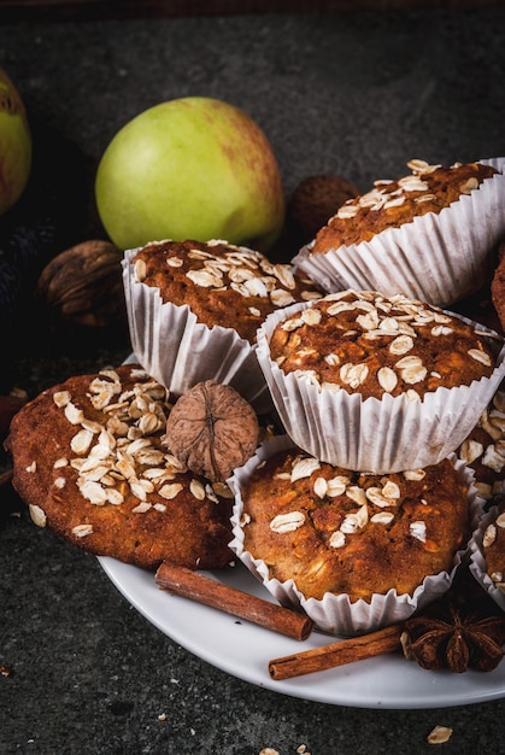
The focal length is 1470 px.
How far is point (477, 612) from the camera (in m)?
0.451
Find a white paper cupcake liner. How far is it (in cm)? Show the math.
Position in the image: (341, 604)
Edges: (233, 534), (442, 592)
Size in the image = sqrt((442 - 233)^2 + (592 - 534)^2) = 217 px
True size: about 6.6 cm
Distance from the camera = focal length * true size / size in the image = 1470 * 6.6 / 217 = 44.7 cm
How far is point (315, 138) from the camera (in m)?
0.755
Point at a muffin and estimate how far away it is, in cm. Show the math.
Position in the image: (351, 534)
Edges: (233, 522), (464, 546)
Size in the image = sqrt((464 - 233)^2 + (546 - 522)^2) = 232 px
True size: about 7.1 cm
Distance from the camera = focal length * true size / size in the image = 1470 * 7.1 / 232 = 45.0 cm
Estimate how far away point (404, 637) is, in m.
0.441
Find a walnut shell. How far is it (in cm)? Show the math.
Position in the image: (212, 429)
Edges: (201, 382), (223, 481)
Size in the image = sqrt((223 - 201)^2 + (481 - 382)^2) = 101 px
True size: about 3.2 cm
Distance from the camera = focal length * true size / size in the image = 1470 * 3.2 / 101 = 46.6 cm
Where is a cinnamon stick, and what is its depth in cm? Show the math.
Position in the image: (232, 601)
Edges: (157, 572), (311, 631)
Size in the image = sqrt((311 - 157)^2 + (631 - 572)^2) = 165 px
True size: about 5.1 cm
Distance from the camera = focal length * true size / size in the image = 1470 * 5.1 / 165 = 45.4 cm
